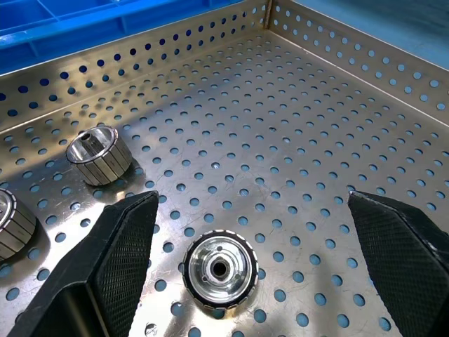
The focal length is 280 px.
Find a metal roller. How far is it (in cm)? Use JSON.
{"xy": [99, 152], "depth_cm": 17.3}
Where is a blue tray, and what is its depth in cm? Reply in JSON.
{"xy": [106, 21], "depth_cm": 21.8}
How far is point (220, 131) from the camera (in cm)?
22.6
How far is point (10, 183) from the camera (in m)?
0.186
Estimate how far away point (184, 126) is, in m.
0.228
